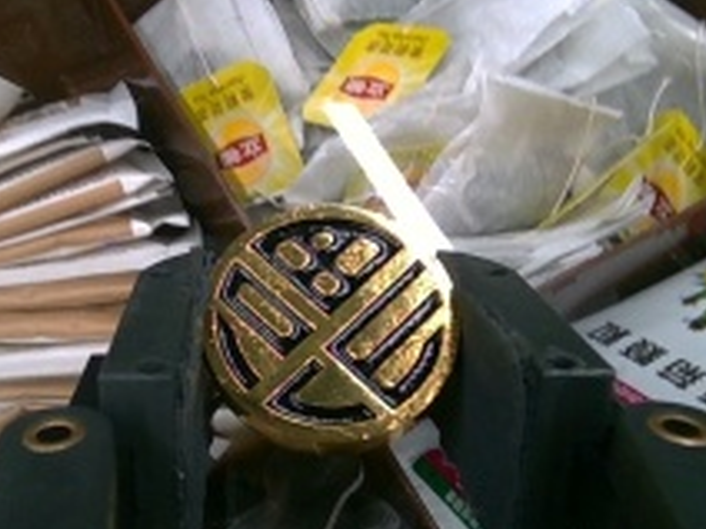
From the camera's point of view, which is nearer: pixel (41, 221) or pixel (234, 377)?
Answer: Pixel (234, 377), I think.
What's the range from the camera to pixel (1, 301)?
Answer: It's 13.5 cm away.
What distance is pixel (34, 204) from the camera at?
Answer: The camera is 15.0 cm from pixel (34, 204).
